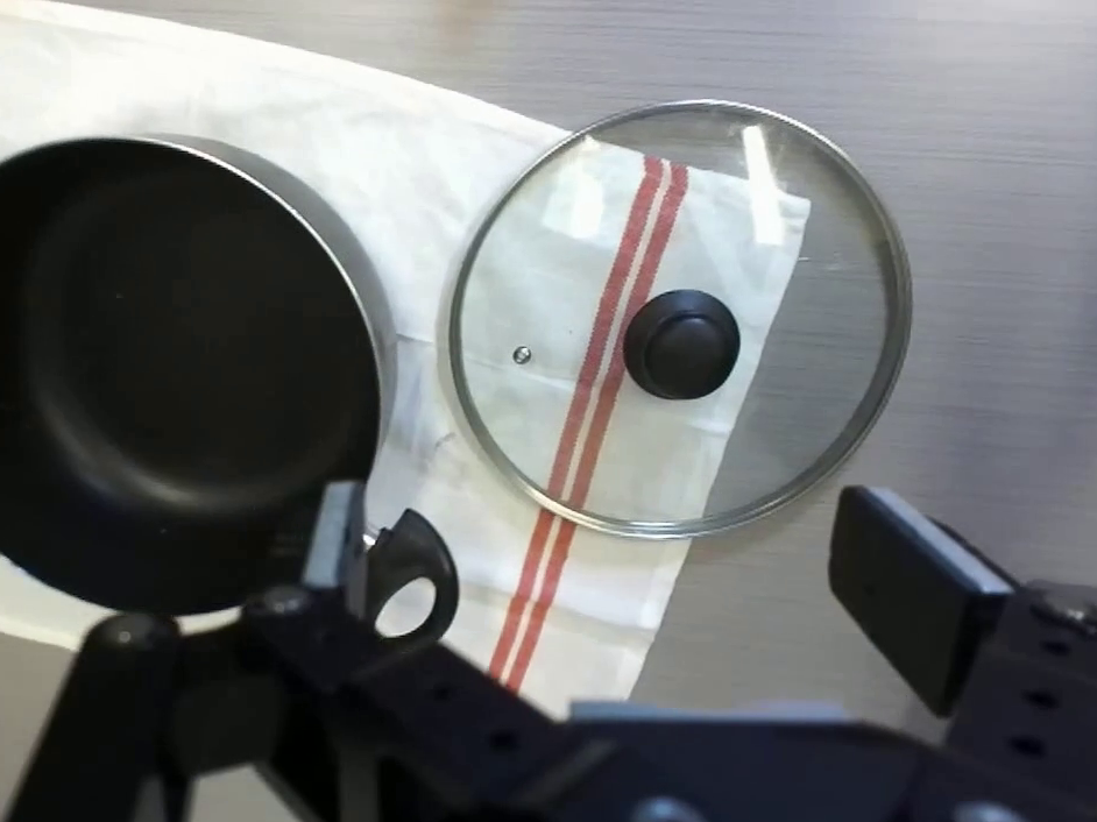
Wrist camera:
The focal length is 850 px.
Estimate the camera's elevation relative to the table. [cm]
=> It's 48.4 centimeters up.
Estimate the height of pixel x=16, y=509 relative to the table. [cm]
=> It's 7.3 centimeters up.
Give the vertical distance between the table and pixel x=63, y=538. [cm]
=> It's 7.0 centimeters up.
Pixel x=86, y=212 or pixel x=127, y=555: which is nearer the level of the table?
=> Pixel x=86, y=212 is lower.
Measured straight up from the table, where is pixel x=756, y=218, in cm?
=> It's 0.0 centimeters up.
